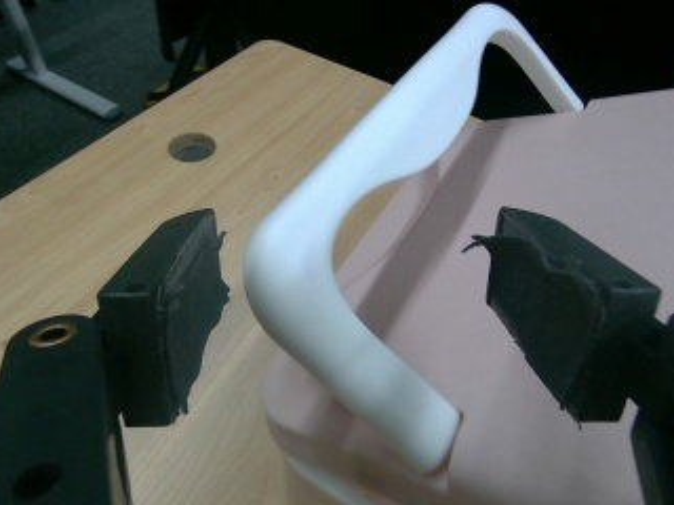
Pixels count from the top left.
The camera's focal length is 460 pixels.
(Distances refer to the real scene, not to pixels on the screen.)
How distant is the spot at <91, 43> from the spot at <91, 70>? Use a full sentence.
Measured in 3D, the distance from the spot at <91, 70> to the spot at <91, 43> is 0.21 m.
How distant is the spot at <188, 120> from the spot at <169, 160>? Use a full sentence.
Measured in 3D, the distance from the spot at <169, 160> to the spot at <188, 120> is 0.07 m.
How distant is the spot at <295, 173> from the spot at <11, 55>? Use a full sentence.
Measured in 3D, the distance from the spot at <11, 55> to the spot at <295, 173> is 1.82 m.
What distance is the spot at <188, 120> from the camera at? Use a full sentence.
The camera sees the spot at <188, 120> at a depth of 0.51 m.
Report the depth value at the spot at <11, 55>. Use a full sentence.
Seen from the camera, the spot at <11, 55> lies at a depth of 1.69 m.
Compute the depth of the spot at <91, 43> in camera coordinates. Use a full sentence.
From the viewpoint of this photo, the spot at <91, 43> is 1.80 m away.
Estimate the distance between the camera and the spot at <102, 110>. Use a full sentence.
The camera sees the spot at <102, 110> at a depth of 1.50 m.
